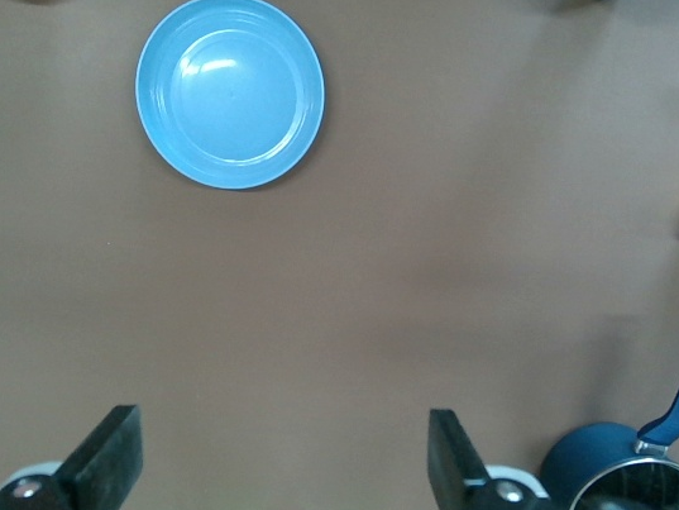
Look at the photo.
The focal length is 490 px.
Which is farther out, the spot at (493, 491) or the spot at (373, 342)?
spot at (373, 342)
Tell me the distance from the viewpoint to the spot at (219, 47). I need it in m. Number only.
0.513
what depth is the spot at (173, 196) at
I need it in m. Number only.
0.553
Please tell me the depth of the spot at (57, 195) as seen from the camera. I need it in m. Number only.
0.546
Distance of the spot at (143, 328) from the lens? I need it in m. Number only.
0.589
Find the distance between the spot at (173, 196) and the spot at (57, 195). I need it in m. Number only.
0.134
